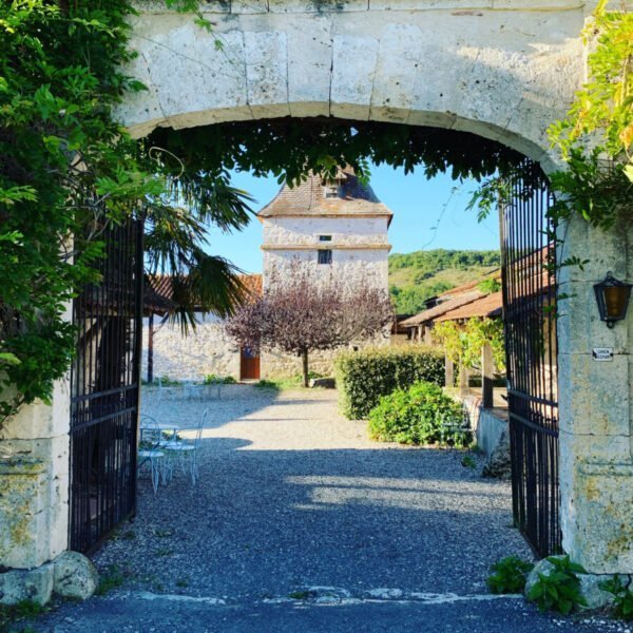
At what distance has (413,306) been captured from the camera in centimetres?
4603

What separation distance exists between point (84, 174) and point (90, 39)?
73cm

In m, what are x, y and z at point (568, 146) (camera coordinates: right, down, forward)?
(1.31, -0.89, 3.20)

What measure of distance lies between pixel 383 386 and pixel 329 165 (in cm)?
892

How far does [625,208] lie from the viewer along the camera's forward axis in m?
3.29

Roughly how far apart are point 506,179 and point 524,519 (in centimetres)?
263

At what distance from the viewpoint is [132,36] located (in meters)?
3.58

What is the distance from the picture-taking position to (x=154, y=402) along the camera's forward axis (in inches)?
672

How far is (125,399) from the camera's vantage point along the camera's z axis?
192 inches

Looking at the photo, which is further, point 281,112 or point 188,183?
point 188,183

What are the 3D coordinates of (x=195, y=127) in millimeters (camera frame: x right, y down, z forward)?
(-844, -1323, 4293)

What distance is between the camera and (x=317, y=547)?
483cm

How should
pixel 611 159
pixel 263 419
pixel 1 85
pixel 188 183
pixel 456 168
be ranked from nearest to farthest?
pixel 1 85 → pixel 611 159 → pixel 456 168 → pixel 188 183 → pixel 263 419

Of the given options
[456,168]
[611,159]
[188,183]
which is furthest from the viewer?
[188,183]

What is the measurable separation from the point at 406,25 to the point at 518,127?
2.86ft

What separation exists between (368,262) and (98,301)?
1968cm

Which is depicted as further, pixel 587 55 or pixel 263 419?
pixel 263 419

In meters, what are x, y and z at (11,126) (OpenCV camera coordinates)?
(-1.50, -0.94, 3.02)

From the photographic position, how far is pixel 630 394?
334 centimetres

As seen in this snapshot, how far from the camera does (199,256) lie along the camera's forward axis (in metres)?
7.25

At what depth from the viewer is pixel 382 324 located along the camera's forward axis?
67.8 ft

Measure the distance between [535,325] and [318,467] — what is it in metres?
4.83

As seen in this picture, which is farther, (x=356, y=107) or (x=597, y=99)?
(x=356, y=107)
